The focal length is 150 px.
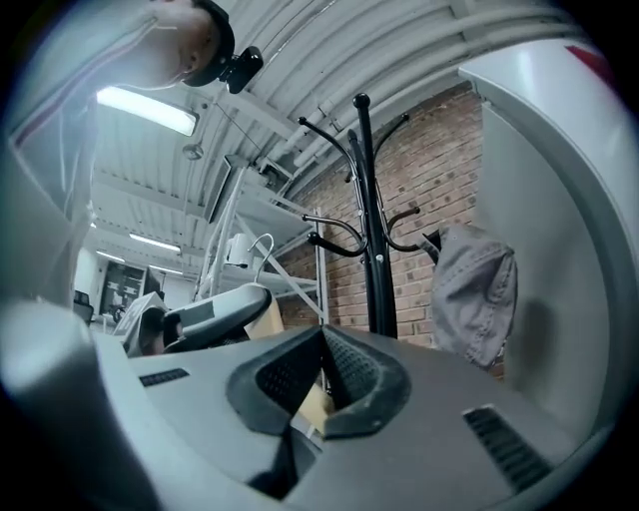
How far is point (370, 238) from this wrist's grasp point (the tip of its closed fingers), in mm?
215

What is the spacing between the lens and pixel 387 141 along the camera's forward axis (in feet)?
2.868

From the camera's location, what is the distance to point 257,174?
1379 millimetres

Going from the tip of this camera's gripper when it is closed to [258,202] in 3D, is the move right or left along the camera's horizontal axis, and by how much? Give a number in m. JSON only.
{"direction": "left", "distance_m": 0.361}

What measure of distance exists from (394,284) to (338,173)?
3.278 feet

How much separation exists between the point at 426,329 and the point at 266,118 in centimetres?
180.3

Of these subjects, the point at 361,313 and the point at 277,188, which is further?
the point at 277,188

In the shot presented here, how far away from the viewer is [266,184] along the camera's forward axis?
4.968 ft

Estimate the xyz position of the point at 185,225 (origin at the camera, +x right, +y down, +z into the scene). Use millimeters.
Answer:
(-2767, -598, 2436)

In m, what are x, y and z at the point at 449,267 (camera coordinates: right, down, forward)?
(0.150, 0.016, 0.143)

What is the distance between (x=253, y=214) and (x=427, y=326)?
3.755 feet

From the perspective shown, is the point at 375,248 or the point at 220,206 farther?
the point at 220,206

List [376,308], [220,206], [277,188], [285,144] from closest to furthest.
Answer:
[376,308]
[285,144]
[277,188]
[220,206]

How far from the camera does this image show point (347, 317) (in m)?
0.825

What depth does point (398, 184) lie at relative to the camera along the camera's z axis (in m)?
0.774

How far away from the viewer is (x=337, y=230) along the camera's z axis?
104.3 cm

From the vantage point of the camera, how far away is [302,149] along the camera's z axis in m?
1.279

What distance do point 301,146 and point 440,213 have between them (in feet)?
4.281

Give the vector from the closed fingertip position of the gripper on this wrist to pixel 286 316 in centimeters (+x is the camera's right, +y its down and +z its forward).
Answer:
(-29.9, 50.2, 115.0)

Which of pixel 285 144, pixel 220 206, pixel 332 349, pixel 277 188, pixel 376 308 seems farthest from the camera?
pixel 220 206

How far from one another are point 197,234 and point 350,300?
3615 millimetres

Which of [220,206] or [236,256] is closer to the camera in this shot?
[236,256]

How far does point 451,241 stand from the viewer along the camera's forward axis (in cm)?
15.1

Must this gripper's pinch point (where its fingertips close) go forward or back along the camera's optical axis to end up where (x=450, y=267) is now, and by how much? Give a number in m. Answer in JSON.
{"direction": "forward", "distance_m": 0.035}

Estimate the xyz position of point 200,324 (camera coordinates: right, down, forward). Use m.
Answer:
(-0.087, 0.051, 0.085)

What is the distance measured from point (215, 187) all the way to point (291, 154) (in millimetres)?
1027

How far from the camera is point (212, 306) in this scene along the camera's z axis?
9.4 cm
